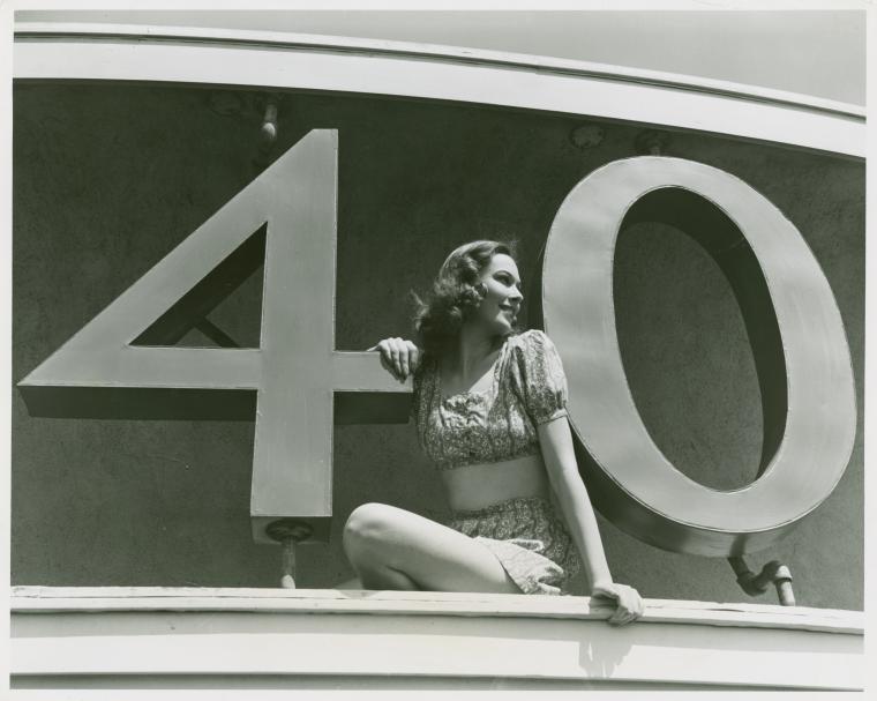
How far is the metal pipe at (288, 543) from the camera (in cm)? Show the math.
Endpoints: (300, 519), (281, 588)
Real size: about 23.4 cm
Size in the image = sqrt((300 - 281)^2 + (588 - 519)^2) = 72 px
Focal length: about 1580 px
Distance from the camera = focal length * real size / size in the image = 1580 * 23.4 / 72 = 513.5 cm
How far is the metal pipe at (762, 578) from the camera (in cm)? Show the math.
Endpoints: (728, 559), (795, 604)
Real size: about 29.2 cm
Size in the image = sqrt((795 - 728)^2 + (604 - 559)^2) = 81 px
Distance from the camera = focal length * real size / size in the image = 1580 * 29.2 / 81 = 569.6 cm
